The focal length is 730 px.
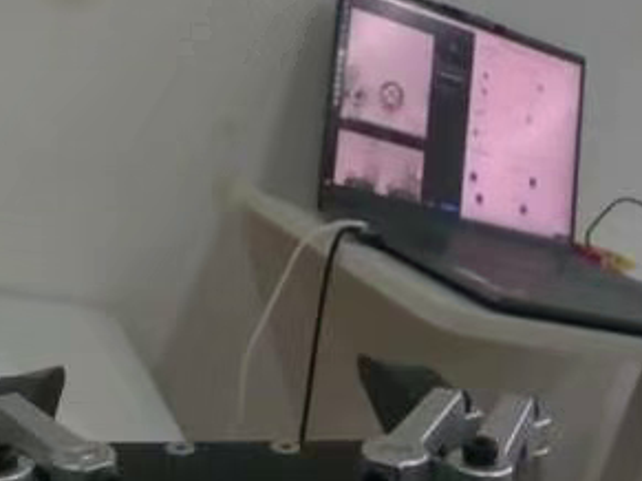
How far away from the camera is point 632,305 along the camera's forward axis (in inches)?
26.38

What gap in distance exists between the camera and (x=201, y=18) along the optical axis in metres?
0.74

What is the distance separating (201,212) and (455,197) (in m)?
0.28

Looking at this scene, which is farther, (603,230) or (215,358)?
(603,230)

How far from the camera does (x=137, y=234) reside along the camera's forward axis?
75.6 centimetres

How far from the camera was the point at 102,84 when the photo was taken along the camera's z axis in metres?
0.70

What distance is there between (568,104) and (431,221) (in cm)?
27.0

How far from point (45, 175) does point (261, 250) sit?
0.26 meters

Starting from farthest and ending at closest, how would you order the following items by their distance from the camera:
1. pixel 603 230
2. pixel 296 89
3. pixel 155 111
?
1. pixel 603 230
2. pixel 296 89
3. pixel 155 111

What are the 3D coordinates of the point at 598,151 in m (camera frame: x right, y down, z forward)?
(0.362, -0.121, 1.049)

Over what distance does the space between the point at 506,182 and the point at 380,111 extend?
7.34 inches

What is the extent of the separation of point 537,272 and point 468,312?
18.8 cm

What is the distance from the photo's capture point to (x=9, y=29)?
2.097ft

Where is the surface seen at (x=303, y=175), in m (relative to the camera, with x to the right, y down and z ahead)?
(-0.024, -0.075, 0.846)

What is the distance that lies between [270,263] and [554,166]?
14.30 inches

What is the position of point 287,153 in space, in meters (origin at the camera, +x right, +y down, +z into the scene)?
(-0.040, -0.099, 0.828)

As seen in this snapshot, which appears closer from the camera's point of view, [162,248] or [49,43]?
[49,43]

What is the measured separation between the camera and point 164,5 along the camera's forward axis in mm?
714

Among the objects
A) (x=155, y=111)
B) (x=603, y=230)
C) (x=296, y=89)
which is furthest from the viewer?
(x=603, y=230)

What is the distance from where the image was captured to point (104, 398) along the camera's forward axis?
553 millimetres

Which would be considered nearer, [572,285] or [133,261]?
[572,285]

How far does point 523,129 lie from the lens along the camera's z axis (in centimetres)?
90.7

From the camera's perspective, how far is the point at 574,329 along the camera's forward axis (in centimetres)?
56.3
